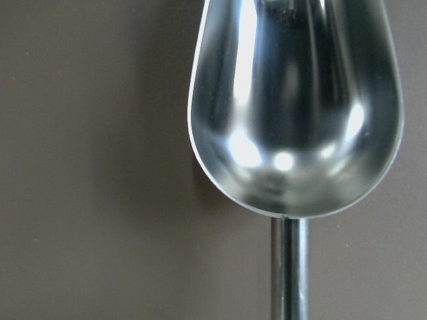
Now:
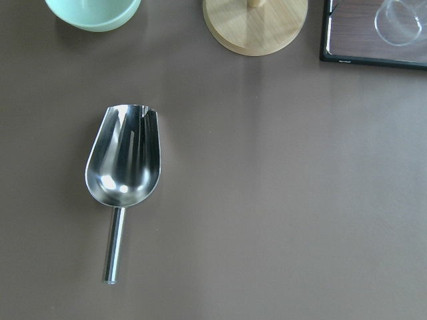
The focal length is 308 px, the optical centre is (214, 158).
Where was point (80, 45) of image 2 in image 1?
out of view
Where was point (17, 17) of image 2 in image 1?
out of view
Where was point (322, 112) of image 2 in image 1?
out of view
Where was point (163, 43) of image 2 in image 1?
out of view
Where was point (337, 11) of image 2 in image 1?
out of view
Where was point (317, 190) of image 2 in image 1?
out of view
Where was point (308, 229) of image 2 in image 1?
out of view
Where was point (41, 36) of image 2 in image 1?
out of view
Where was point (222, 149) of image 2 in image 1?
out of view
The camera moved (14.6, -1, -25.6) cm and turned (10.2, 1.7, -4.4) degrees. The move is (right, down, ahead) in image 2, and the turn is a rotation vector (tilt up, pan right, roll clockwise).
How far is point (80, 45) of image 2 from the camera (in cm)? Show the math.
Match in image 1: out of view, so can't triangulate
Depth ≈ 44.8 cm
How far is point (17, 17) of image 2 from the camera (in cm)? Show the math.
Match in image 1: out of view, so can't triangulate
Depth ≈ 45.2 cm
